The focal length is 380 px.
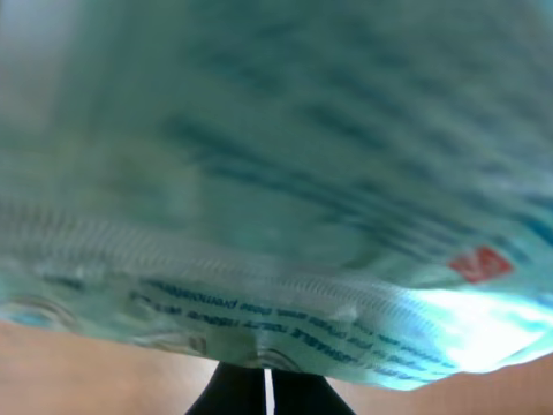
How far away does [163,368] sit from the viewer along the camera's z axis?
0.112 meters

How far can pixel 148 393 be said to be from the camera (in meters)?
0.120

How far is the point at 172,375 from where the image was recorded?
115 millimetres

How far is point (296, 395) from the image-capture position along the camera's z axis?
56 mm

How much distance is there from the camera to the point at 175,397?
0.401ft
